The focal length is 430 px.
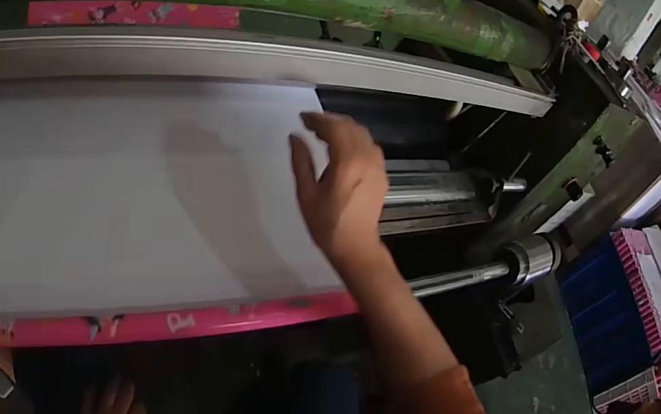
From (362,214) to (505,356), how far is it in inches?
22.31

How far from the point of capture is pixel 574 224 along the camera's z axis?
2.175 meters

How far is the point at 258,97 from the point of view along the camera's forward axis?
57.5cm

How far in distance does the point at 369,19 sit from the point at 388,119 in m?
0.276

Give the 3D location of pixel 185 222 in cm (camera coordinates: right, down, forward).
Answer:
(-15.3, 1.7, 43.1)

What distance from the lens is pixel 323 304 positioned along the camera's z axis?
0.433 metres

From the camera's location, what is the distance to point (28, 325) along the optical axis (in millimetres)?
280

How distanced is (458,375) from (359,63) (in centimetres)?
30.8

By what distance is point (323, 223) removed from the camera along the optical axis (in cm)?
34.5

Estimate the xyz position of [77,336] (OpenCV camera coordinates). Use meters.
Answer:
(-0.206, 0.114, 0.299)

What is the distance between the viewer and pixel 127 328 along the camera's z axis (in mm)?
324

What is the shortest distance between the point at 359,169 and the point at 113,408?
376mm

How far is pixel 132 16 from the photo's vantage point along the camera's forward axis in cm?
75.1

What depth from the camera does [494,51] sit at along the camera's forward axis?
21.54 inches

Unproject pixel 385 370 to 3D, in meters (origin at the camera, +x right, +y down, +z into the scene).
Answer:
(0.057, 0.146, 0.368)

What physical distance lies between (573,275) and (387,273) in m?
2.131

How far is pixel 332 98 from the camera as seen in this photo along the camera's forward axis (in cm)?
63.4

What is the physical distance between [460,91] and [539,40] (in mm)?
243
